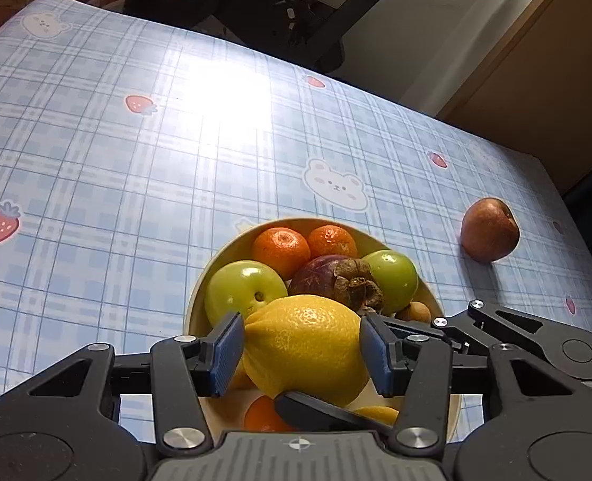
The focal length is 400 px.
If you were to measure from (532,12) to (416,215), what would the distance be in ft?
1.551

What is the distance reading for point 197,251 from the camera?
259 millimetres

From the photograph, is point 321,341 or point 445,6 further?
point 445,6

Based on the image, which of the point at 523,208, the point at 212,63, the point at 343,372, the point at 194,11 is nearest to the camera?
the point at 343,372

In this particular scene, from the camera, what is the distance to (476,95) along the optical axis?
640mm

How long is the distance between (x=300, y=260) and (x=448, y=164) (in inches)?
12.57

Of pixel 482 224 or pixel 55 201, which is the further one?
pixel 482 224

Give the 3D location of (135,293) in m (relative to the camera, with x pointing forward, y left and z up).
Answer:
(0.224, 0.097, -0.032)

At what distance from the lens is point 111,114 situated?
0.947 ft

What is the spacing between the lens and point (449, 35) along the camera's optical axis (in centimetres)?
108.6

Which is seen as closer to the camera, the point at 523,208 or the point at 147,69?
the point at 147,69

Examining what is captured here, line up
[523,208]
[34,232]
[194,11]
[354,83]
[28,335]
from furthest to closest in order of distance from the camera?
[354,83] > [194,11] > [523,208] > [34,232] > [28,335]

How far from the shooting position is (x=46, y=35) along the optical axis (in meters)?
0.304

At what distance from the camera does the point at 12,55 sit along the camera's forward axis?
0.271 meters

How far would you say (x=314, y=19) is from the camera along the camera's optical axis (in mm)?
937

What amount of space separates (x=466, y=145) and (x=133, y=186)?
1.552 feet

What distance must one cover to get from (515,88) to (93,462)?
2.515 ft

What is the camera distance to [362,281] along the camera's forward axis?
0.214 metres

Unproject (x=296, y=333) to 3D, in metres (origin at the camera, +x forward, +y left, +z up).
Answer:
(0.147, 0.000, -0.035)

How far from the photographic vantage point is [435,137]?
0.504 meters

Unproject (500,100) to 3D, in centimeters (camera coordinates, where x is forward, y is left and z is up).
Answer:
(62.9, -37.9, 25.6)

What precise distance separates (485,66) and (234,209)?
59.2 centimetres

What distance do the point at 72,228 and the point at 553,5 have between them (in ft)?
2.402
